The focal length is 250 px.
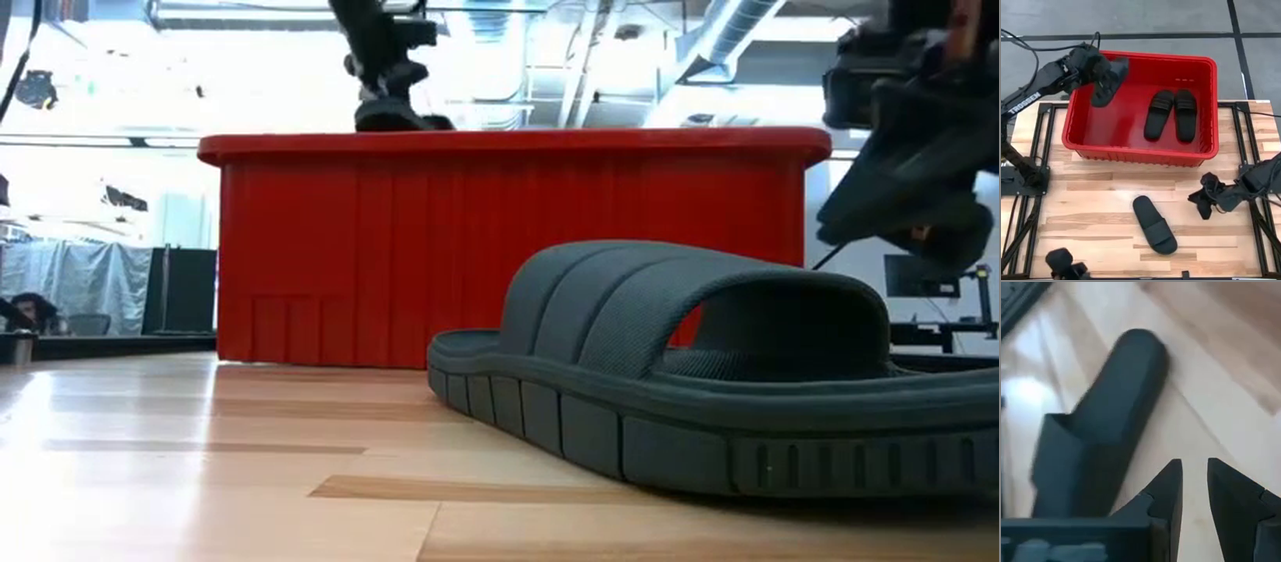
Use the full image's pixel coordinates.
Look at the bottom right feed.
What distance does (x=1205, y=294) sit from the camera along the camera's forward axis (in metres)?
0.28

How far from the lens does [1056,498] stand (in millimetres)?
232

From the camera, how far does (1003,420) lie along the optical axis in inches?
17.80

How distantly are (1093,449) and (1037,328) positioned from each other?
1.295 feet

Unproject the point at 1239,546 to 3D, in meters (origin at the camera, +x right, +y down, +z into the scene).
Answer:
(0.027, 0.035, 0.067)

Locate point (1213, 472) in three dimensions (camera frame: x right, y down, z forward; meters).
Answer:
(0.026, 0.018, 0.088)

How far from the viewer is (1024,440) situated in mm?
386

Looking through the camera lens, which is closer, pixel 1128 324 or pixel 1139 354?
pixel 1139 354

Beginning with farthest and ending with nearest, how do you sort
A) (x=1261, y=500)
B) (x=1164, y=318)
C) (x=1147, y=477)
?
(x=1164, y=318)
(x=1147, y=477)
(x=1261, y=500)

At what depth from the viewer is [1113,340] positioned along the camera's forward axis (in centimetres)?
34.8

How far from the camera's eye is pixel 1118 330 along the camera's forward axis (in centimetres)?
35.0

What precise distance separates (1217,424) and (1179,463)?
0.14 m

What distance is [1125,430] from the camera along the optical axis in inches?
9.30

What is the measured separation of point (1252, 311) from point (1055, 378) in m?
0.29

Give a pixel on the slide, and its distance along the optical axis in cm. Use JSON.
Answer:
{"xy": [1097, 430], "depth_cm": 25.6}

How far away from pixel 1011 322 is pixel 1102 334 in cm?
33.4

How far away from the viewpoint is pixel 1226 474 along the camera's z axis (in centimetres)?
8.4

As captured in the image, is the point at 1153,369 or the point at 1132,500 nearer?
the point at 1132,500
